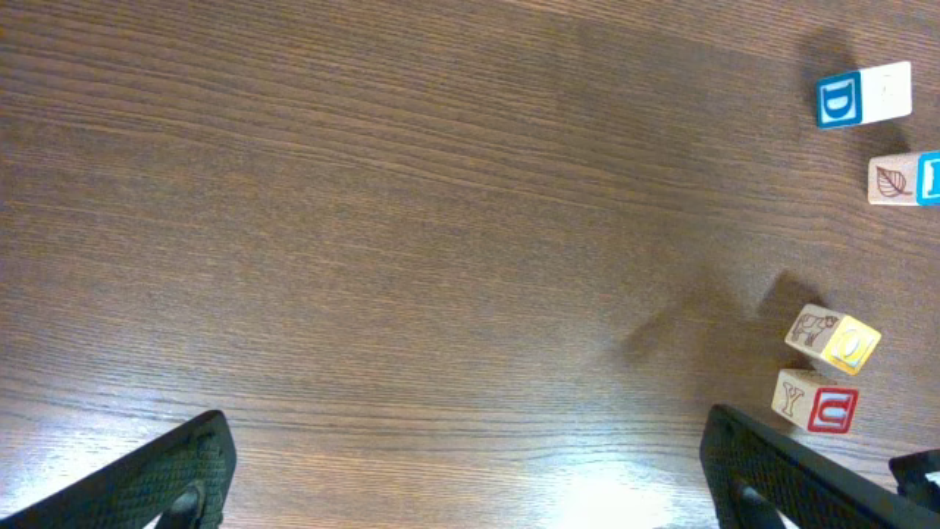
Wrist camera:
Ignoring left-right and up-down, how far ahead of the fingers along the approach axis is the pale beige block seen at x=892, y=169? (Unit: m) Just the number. 0.217
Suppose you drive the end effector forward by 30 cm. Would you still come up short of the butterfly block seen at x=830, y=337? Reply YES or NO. NO.
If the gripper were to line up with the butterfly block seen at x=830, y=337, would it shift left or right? right
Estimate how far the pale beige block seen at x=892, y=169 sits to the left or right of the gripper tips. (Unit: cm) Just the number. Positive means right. 25.9
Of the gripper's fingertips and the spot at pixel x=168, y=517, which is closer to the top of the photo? The gripper's fingertips.
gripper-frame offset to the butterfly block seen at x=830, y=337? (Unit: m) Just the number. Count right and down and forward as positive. 0.220, 0.094, 0.170
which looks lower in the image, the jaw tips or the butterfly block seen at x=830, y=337 The jaw tips.
